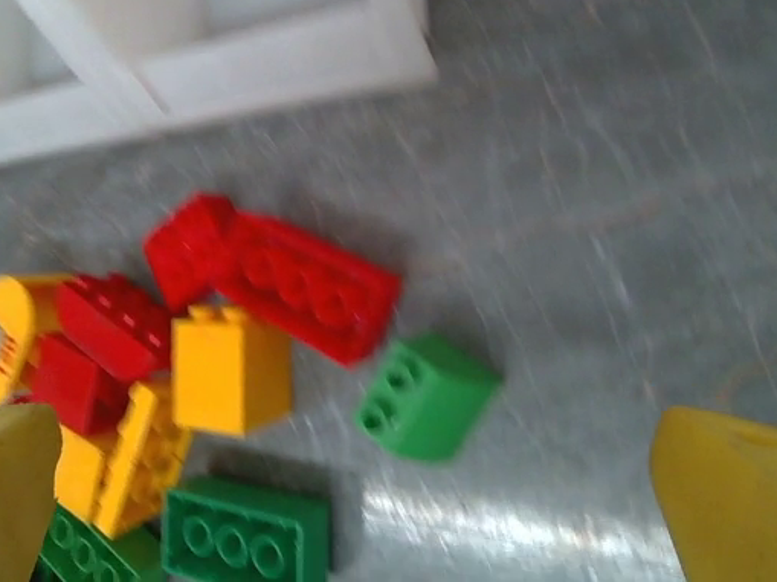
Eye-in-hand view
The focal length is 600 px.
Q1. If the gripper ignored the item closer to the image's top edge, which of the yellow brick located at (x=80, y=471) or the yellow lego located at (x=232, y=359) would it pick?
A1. The yellow brick.

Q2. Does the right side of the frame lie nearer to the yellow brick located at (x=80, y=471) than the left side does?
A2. No.

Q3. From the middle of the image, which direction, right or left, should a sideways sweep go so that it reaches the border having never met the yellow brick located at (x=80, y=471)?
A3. Right.

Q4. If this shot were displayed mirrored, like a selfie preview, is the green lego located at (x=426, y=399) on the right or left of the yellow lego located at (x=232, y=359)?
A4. Left.

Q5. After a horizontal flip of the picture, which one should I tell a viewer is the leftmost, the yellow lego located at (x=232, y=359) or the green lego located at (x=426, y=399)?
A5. The green lego.

